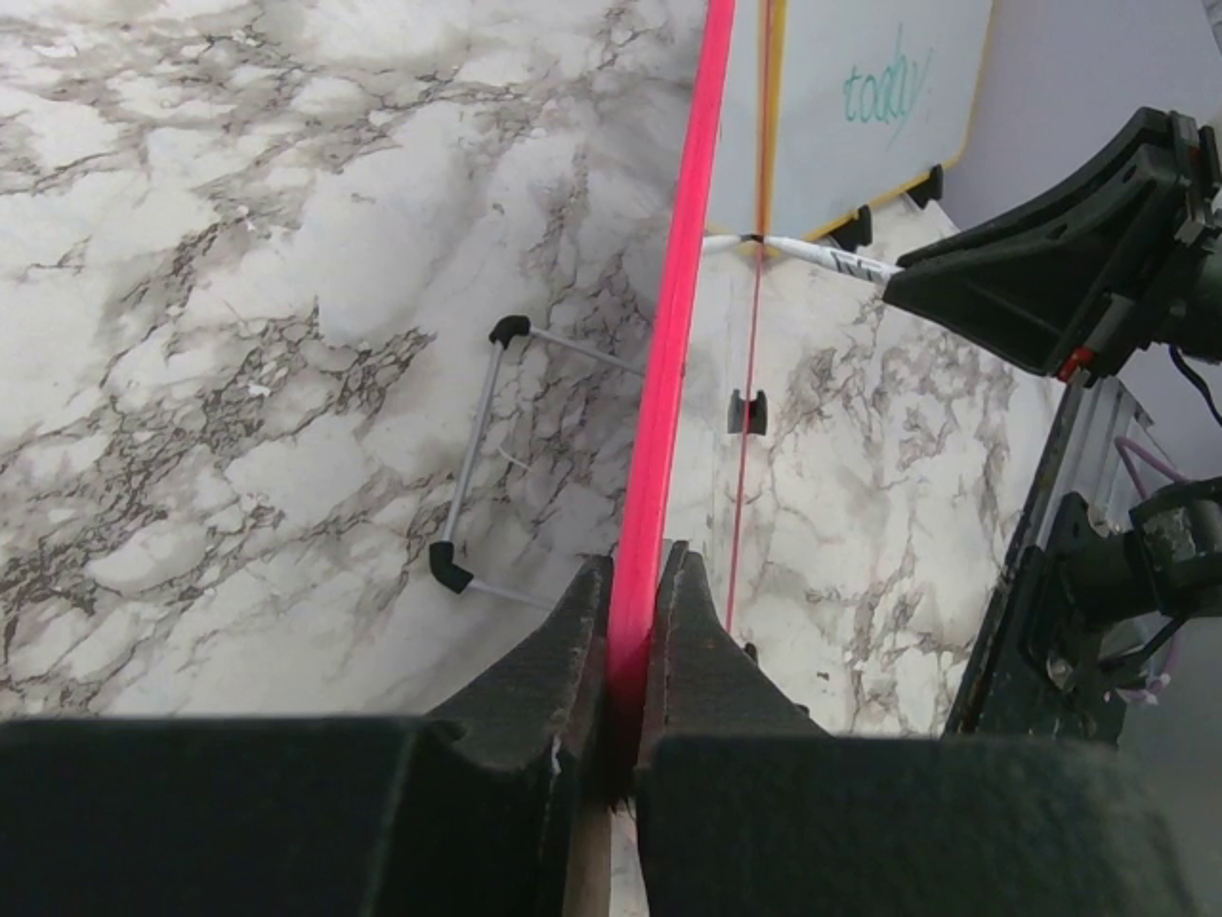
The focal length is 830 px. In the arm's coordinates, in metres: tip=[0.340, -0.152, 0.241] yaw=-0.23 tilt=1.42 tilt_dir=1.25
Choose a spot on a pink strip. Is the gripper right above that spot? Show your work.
Pink strip: pixel (632, 583)
Spot straight below the gripper: (347, 766)
Offset right in the image ≈ -0.016 m, ignoring height (the point only appears right of the landing spot because of the viewpoint)
Offset up in the image ≈ -0.015 m, ignoring height (the point only appears above the landing spot because of the viewpoint)
Image right, in the arm's axes = (cos(yaw), sin(yaw)) = (cos(-0.23), sin(-0.23)) = (0.974, -0.228)
Image up, in the arm's axes = (-sin(yaw), cos(yaw)) = (0.228, 0.974)
Move = offset right * image right + offset up * image up = -0.016 * (0.974, -0.228) + (-0.015) * (0.228, 0.974) = (-0.019, -0.011) m
Target = tip + move = (0.340, -0.152) + (-0.019, -0.011) = (0.321, -0.163) m
Length of the move = sqrt((-0.019)^2 + (-0.011)^2) = 0.022 m
Lined up (within 0.02 m)? 0.022 >= 0.02, so no
